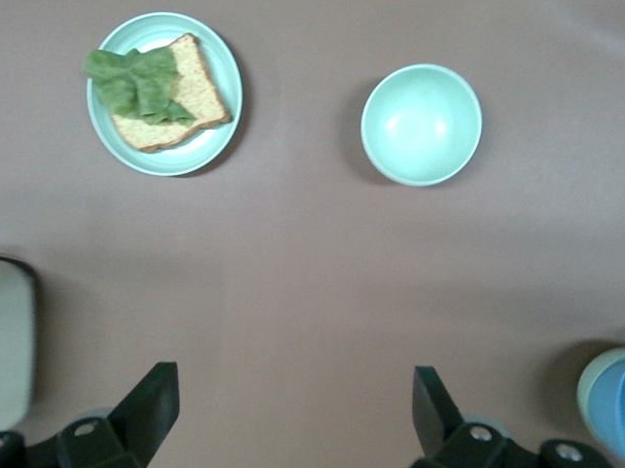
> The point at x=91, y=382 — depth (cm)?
59
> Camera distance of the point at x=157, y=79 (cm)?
49
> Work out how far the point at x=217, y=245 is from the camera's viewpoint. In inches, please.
21
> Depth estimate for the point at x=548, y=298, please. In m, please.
0.51
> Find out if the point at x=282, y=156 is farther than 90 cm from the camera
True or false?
false
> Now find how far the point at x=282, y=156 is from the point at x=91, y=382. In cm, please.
43
